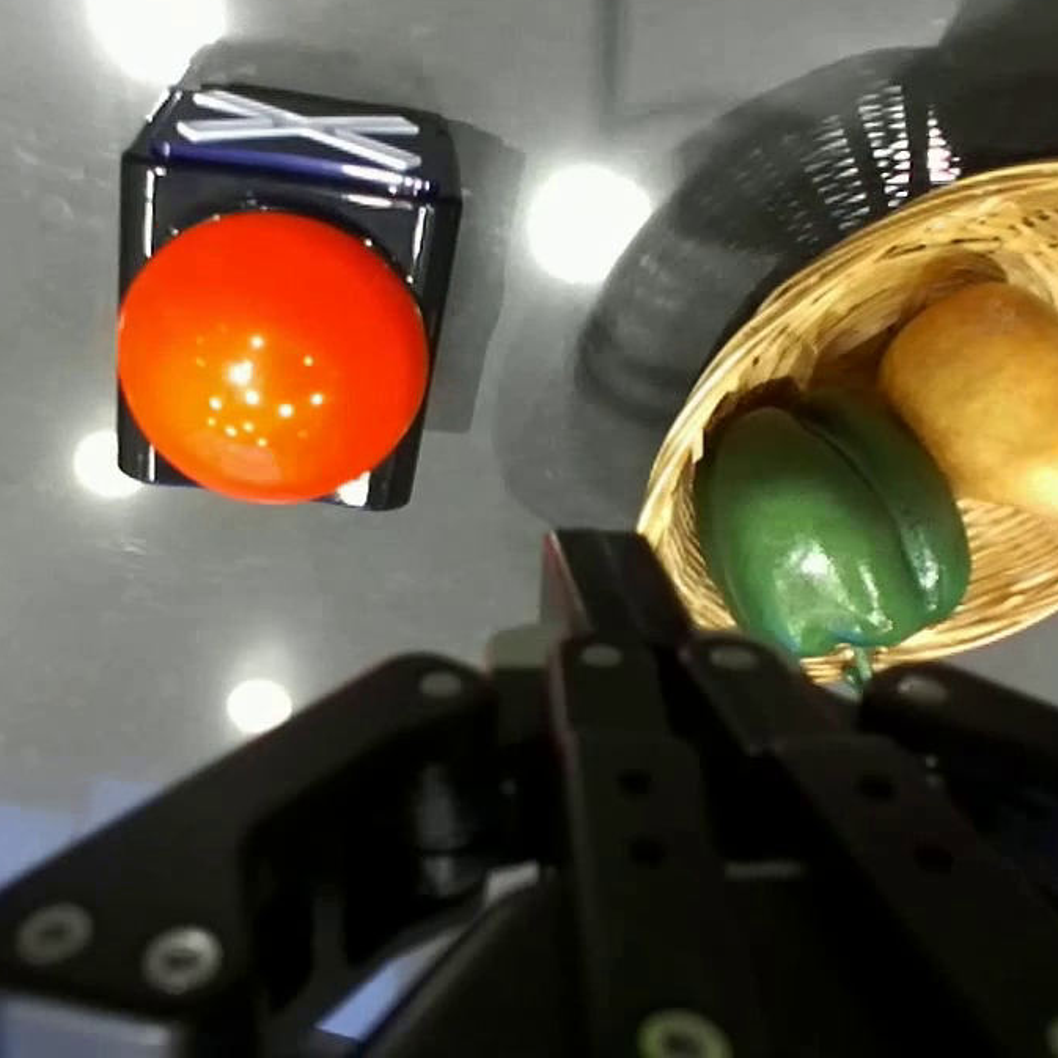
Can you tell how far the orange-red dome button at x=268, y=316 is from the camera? Somewhere near 304 mm.
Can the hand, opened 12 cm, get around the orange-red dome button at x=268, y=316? yes
